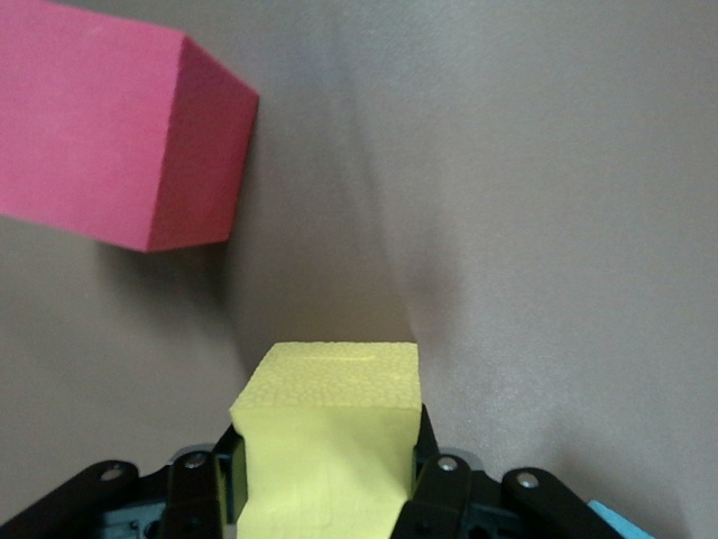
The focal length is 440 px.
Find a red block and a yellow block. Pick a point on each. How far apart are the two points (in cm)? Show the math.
Red block: at (126, 126), depth ≈ 11.4 cm
Yellow block: at (328, 412), depth ≈ 11.8 cm
Gap across the image ≈ 9.4 cm
Depth gap = 11.8 - 11.4 = 0.4 cm
Distance = √(gap across the image² + depth gap²) = √(9.4² + 0.4²) = 9.4 cm
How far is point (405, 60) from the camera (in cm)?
16.3
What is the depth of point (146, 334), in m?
0.187
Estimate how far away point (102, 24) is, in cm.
11.1
